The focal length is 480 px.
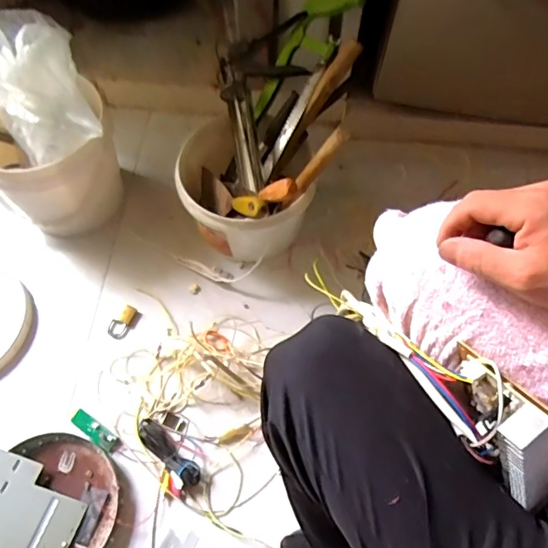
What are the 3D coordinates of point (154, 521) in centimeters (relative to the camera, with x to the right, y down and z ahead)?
(-16.9, 35.1, 68.4)

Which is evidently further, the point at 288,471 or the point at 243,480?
the point at 243,480

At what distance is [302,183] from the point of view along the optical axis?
28.61 inches

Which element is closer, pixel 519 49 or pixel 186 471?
pixel 186 471

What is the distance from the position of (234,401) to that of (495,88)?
31.06 inches

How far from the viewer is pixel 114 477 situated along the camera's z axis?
0.705 metres

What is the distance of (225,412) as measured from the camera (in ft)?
2.458

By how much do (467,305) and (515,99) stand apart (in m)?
0.769

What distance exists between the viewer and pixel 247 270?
2.849ft

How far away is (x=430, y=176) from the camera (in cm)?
103.2

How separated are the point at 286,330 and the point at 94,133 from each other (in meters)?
0.434

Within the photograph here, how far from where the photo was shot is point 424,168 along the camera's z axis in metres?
1.020

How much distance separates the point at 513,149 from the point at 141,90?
769 millimetres

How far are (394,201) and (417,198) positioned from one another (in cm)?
4.8

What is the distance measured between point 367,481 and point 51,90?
2.147ft

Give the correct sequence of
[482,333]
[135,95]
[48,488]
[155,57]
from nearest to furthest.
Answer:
[482,333]
[48,488]
[135,95]
[155,57]

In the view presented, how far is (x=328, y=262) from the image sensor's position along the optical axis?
0.885m

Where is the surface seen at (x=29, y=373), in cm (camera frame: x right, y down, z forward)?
(-38.7, 15.7, 76.3)

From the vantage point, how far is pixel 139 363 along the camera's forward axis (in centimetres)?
78.7

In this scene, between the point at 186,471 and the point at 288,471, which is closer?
the point at 288,471

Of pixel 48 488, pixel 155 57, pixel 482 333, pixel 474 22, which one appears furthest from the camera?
pixel 155 57

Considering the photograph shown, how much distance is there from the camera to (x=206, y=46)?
975 millimetres

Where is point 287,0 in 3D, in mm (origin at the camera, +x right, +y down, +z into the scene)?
(25, -490, 862)
